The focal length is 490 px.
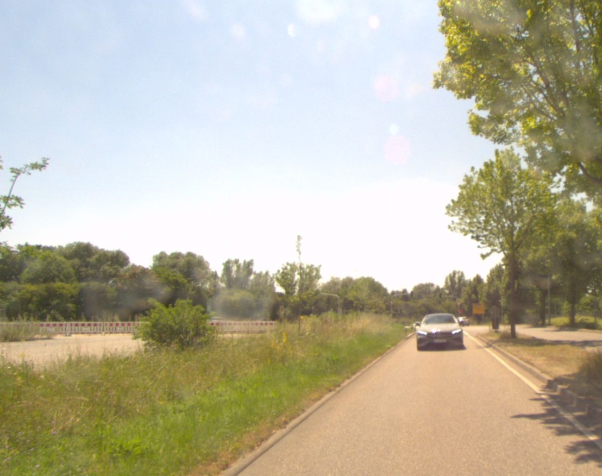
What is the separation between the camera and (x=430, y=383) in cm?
1016

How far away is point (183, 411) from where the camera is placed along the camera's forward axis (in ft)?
26.2

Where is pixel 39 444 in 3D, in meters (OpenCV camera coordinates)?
(-2.66, 2.23, 5.88)

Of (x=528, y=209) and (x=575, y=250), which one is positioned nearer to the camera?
(x=528, y=209)

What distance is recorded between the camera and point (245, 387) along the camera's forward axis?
10.3 meters

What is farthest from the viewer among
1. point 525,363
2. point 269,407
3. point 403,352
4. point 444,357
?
point 403,352

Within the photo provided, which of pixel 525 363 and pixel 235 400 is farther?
pixel 525 363

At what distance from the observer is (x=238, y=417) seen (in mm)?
7101

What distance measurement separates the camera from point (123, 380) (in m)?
8.08

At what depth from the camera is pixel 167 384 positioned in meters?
9.00

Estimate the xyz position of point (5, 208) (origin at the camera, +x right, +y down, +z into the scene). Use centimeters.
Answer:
(-370, -30, 791)

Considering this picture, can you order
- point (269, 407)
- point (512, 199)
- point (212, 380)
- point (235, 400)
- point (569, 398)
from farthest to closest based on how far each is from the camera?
point (512, 199), point (212, 380), point (235, 400), point (269, 407), point (569, 398)

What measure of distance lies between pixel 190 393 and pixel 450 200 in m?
16.7

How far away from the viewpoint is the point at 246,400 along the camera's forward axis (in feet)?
28.2

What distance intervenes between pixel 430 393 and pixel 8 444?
594cm

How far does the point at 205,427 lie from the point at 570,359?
908cm

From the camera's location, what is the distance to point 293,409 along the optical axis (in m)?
7.89

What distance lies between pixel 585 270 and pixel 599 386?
1047 inches

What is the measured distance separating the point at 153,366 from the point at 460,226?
633 inches

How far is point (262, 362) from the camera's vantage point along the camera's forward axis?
504 inches

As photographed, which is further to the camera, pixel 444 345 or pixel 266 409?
pixel 444 345

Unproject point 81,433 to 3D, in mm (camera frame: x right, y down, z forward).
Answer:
(-2532, 2388, 6569)

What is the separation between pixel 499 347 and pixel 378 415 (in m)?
10.3
